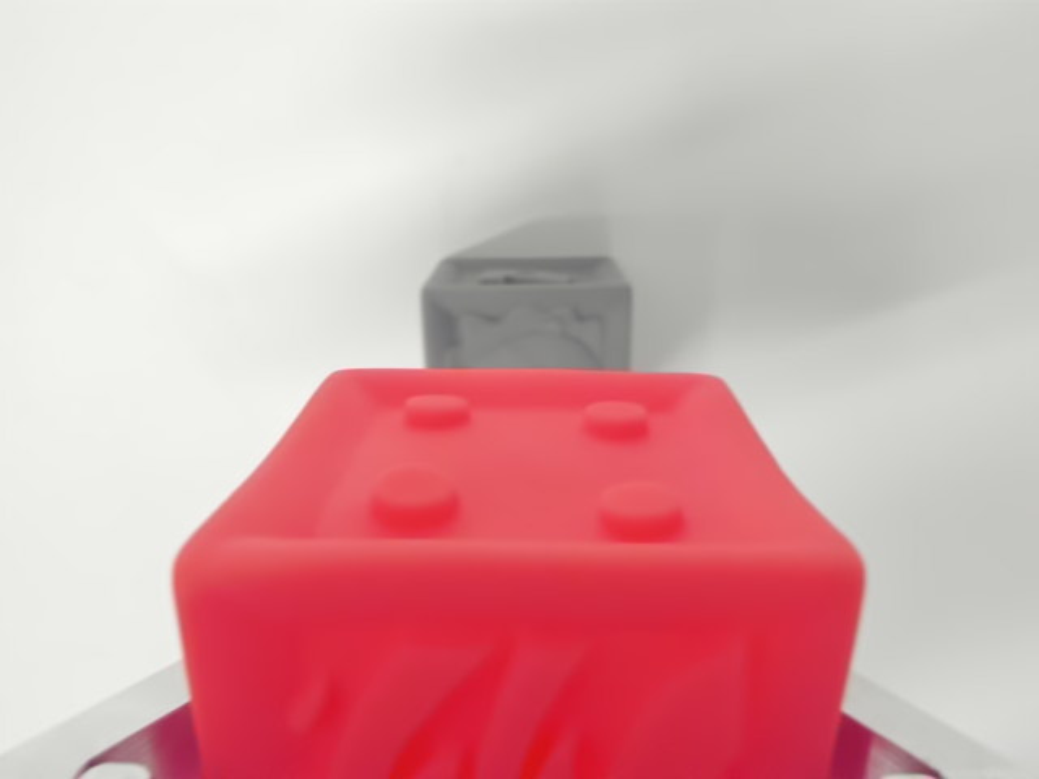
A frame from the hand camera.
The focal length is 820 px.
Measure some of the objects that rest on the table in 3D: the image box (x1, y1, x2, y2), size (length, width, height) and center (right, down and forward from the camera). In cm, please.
gray toy block: [422, 256, 632, 370], [5.2, 2.2, 5.5], [0.3, -2.4, 23.4] cm

